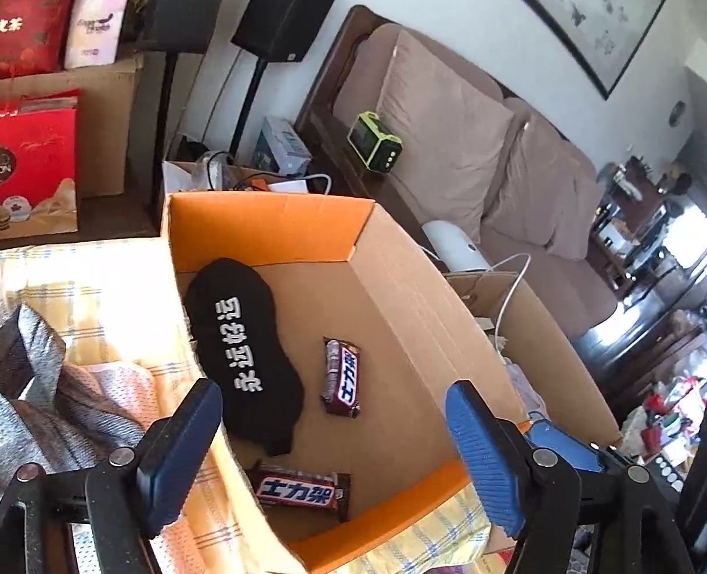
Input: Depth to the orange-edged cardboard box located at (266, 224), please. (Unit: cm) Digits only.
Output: 35.1
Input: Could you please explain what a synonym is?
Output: A synonym is a word that means the same, or nearly the same, as another word.
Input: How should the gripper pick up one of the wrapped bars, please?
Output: Grip gently across its narrow width.
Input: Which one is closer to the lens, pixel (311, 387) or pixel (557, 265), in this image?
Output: pixel (311, 387)
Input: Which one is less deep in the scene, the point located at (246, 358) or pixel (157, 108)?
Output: point located at (246, 358)
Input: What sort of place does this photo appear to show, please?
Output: It appears to be a cluttered living room in a home.
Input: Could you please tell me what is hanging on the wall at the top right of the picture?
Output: It is a dark-framed picture with a pale background.
